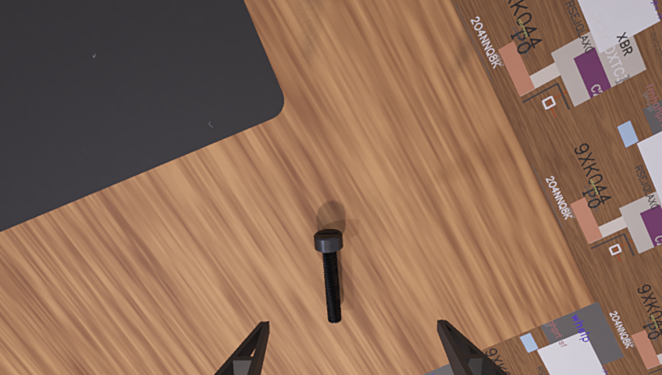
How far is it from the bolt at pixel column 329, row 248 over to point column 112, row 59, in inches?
7.1
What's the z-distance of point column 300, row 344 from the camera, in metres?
0.293
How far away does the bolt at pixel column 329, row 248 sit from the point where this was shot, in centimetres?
25.0
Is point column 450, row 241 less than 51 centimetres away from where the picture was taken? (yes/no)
Yes.
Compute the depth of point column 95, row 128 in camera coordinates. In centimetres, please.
26.0
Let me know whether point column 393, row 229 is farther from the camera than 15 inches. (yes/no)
No.
